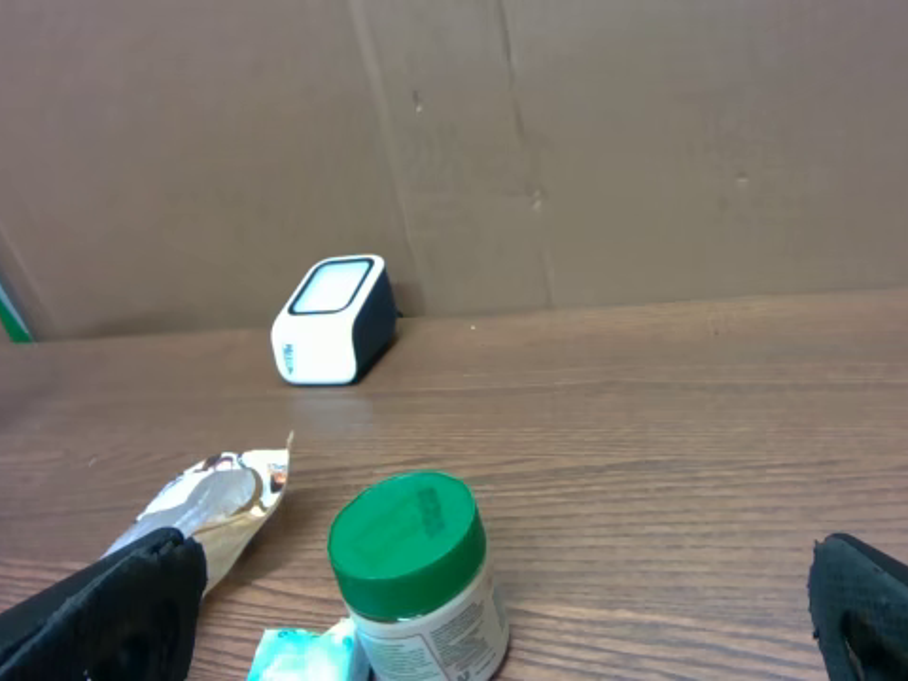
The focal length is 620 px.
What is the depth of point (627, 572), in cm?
32.4
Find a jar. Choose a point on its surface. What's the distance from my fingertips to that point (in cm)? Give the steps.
Where the fingertips would meet: pixel (517, 563), depth ~ 9.5 cm
Jar: pixel (407, 536), depth ~ 25.7 cm
Ahead = object depth - fingertip depth = 25.7 - 9.5 = 16.2 cm
Right of the fingertips ~ -4.6 cm
Down from the fingertips ~ 4.8 cm
Distance = sqrt(ahead**2 + right**2 + down**2) = sqrt(16.2**2 + (-4.6)**2 + 4.8**2) = 17.5 cm
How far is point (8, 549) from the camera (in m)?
0.439
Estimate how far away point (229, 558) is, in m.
0.361
